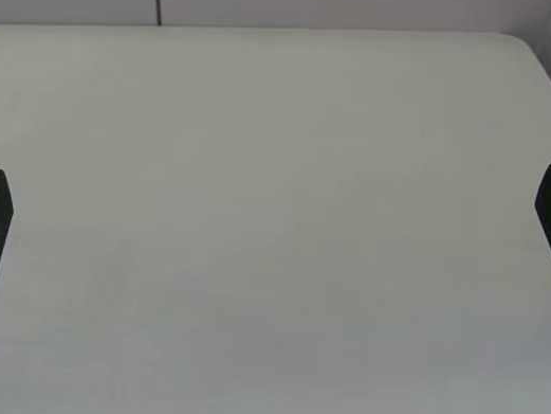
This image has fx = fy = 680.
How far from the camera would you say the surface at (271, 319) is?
39.4 cm.
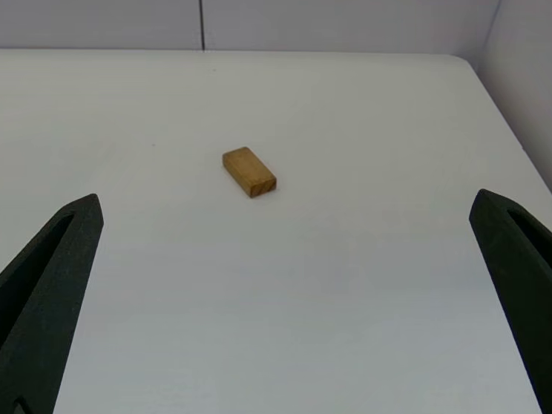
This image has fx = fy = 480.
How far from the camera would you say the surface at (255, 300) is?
36.3 cm.
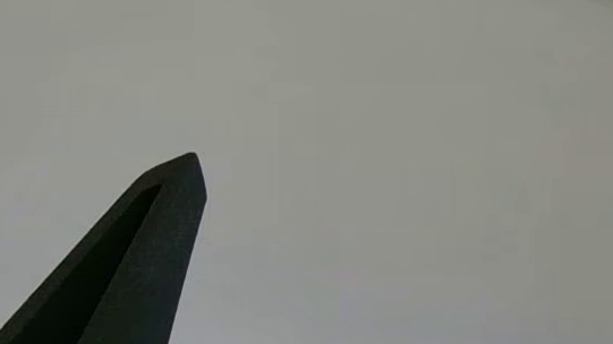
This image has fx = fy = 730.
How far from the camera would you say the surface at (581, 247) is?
53.5 cm.
